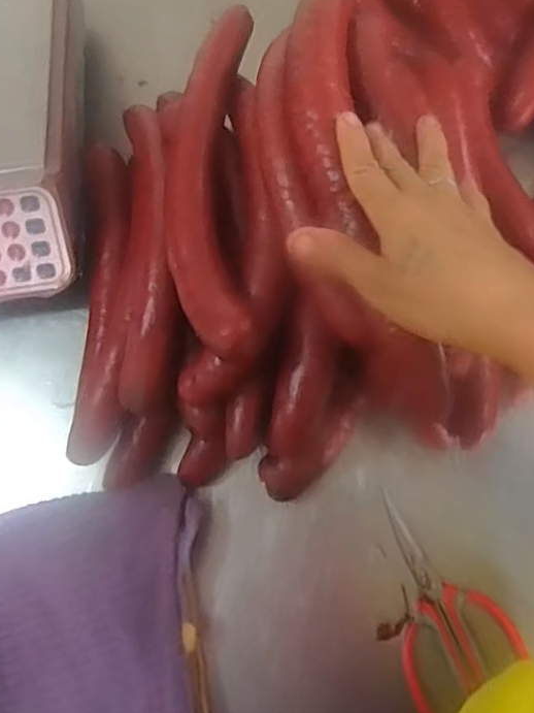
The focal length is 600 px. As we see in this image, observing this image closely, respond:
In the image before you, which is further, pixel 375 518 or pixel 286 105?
pixel 375 518

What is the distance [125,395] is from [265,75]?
0.790 feet

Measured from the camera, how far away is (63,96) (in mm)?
496

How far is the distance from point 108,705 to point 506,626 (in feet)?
0.862

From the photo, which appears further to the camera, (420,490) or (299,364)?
(420,490)

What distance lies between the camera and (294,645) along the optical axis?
0.459 meters

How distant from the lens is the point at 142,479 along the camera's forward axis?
47.1cm

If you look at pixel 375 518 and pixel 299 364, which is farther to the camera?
pixel 375 518

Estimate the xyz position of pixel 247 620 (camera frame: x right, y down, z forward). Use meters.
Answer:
(-0.012, 0.172, 0.464)

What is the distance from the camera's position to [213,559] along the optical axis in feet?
1.556

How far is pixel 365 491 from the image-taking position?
46.9cm

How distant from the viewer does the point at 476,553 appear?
1.493 feet

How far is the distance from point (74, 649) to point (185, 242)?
0.280 metres

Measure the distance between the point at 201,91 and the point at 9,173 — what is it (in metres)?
0.157

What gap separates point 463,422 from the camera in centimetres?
44.0

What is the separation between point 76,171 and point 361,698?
1.434 ft

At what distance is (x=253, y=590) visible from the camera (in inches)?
18.41

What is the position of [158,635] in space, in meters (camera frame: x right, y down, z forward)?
(-0.070, 0.172, 0.443)

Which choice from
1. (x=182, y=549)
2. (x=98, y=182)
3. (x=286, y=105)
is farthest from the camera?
(x=98, y=182)

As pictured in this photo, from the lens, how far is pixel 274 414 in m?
0.396

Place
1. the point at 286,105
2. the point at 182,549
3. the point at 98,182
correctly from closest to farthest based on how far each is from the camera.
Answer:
the point at 286,105, the point at 182,549, the point at 98,182

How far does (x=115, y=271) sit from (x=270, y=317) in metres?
0.157

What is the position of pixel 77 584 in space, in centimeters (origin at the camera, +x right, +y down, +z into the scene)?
(-12.9, 14.7, 46.0)
